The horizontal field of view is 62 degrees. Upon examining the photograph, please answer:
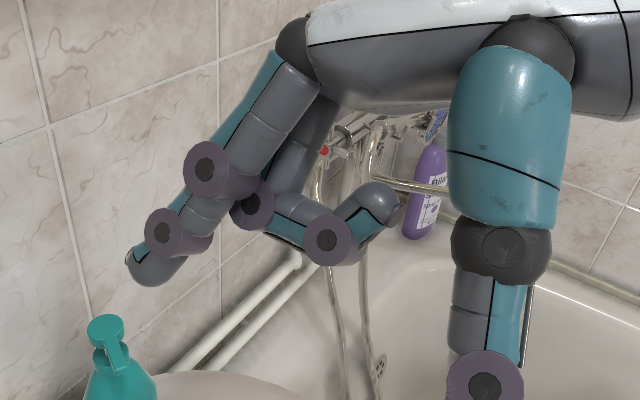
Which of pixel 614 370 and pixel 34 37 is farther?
pixel 614 370

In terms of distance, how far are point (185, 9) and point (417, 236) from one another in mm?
758

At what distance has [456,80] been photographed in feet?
0.581

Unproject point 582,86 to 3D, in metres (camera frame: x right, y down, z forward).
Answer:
(0.083, -0.036, 0.169)

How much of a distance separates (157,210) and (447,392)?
0.124 m

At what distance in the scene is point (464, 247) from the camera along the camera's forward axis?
163 mm

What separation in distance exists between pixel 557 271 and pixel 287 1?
2.656 ft

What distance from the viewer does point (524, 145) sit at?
5.92 inches

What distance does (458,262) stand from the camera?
16.8 cm

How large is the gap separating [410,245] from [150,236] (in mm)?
955

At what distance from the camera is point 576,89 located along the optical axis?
0.171 meters

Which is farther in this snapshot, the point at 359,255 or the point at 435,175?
the point at 435,175

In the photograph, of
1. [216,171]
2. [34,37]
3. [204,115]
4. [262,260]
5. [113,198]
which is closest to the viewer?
[216,171]

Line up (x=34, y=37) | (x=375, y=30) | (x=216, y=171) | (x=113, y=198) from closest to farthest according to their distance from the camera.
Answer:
(x=375, y=30), (x=216, y=171), (x=34, y=37), (x=113, y=198)

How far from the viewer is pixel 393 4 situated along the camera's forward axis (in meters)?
0.169

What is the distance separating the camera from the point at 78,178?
0.470 metres

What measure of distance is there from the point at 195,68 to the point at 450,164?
1.416ft

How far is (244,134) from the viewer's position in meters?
0.189

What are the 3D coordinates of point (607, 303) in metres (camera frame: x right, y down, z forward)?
(0.563, 0.203, 1.043)

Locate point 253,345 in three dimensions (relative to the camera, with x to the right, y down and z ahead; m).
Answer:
(-0.109, 0.239, 0.876)

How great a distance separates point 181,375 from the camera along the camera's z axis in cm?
60.1

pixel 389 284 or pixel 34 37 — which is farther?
pixel 389 284

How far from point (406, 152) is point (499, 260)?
3.433 feet
